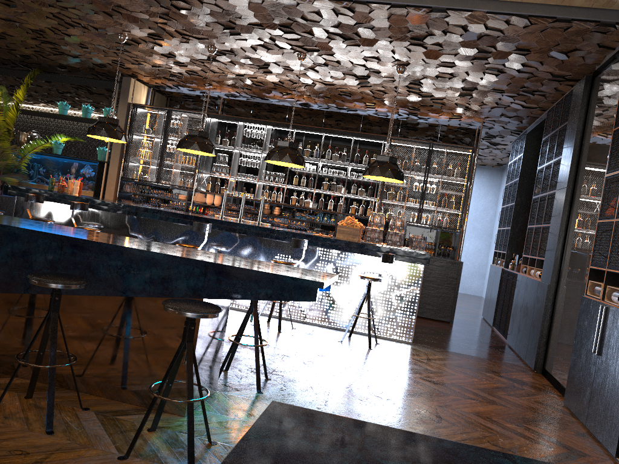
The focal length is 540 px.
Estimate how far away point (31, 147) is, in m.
11.230
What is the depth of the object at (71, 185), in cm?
808.4
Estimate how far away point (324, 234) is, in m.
7.117
